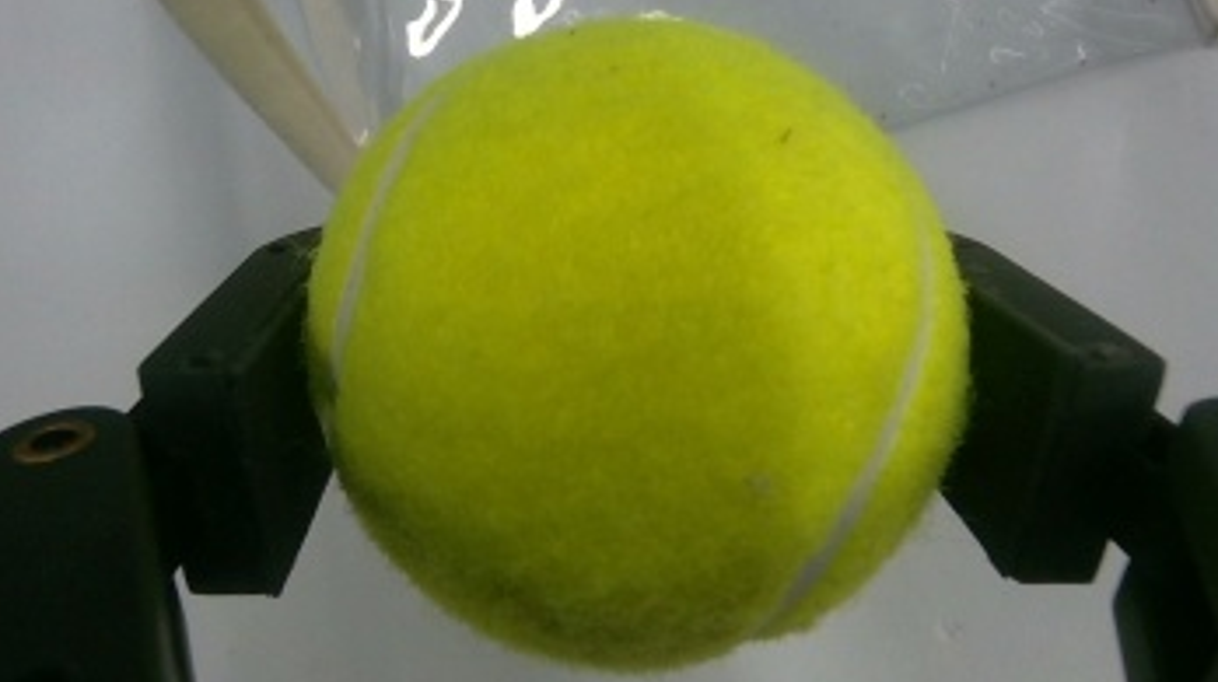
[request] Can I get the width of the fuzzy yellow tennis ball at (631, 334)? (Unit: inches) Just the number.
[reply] 2.7
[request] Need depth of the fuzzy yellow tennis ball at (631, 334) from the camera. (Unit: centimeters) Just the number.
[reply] 6.8
